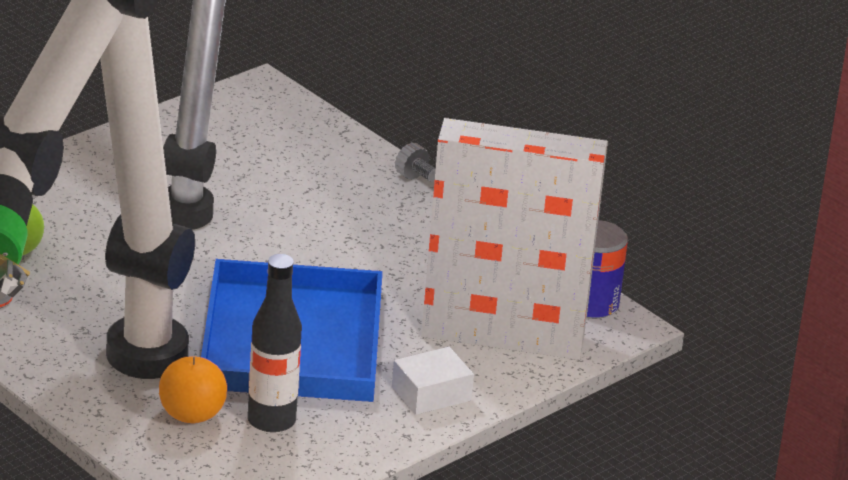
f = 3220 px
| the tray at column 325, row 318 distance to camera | 414 centimetres. |
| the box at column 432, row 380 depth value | 397 centimetres. |
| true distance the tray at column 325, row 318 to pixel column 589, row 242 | 37 centimetres. |
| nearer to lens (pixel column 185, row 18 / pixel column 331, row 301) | Pixel column 331, row 301. |
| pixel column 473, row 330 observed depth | 410 centimetres. |
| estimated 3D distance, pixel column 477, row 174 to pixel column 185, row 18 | 251 centimetres. |
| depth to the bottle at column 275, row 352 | 386 centimetres. |
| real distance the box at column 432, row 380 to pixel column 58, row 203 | 65 centimetres. |
